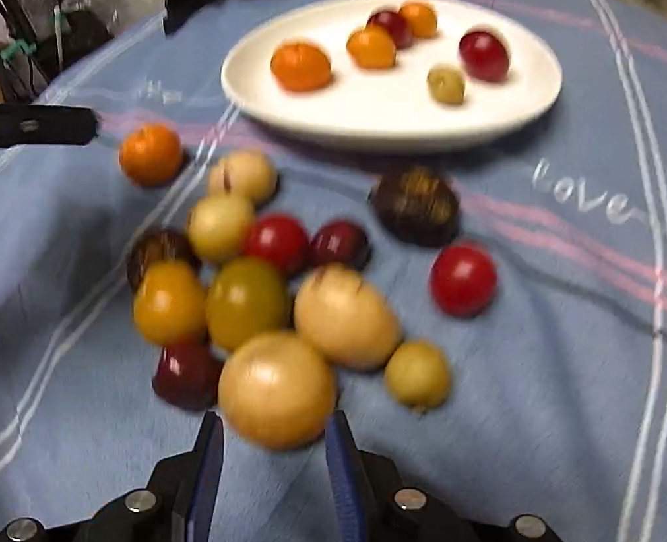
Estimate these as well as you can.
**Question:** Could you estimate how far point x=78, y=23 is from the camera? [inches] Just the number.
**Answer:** 44.3

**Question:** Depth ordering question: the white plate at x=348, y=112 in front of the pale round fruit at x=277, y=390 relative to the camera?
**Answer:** No.

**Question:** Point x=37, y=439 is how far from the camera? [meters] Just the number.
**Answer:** 0.164

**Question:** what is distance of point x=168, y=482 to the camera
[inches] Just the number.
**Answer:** 3.0

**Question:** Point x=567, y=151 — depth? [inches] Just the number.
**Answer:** 8.8

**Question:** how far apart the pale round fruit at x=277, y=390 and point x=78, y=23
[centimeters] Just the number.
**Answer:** 170.4

